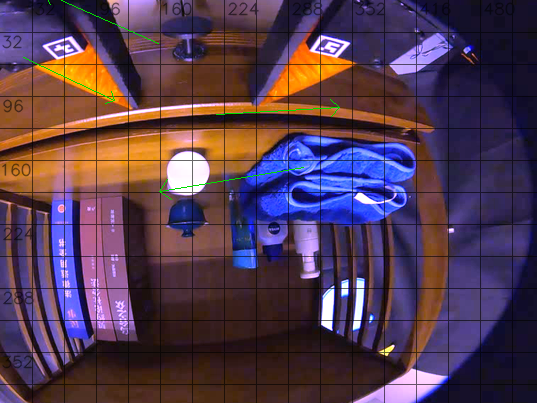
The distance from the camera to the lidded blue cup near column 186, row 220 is 352 mm.
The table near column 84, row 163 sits 158 mm from the camera.
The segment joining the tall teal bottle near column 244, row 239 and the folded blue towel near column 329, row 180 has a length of 199 mm.
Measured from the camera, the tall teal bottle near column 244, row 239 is 361 mm away.
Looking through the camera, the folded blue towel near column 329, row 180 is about 211 mm away.
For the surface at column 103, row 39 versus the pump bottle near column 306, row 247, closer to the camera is the surface at column 103, row 39.
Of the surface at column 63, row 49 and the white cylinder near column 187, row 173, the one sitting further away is the white cylinder near column 187, row 173.
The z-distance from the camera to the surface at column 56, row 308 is 225 mm.
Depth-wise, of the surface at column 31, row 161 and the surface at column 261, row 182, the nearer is the surface at column 31, row 161.
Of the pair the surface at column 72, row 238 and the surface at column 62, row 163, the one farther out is the surface at column 72, row 238.
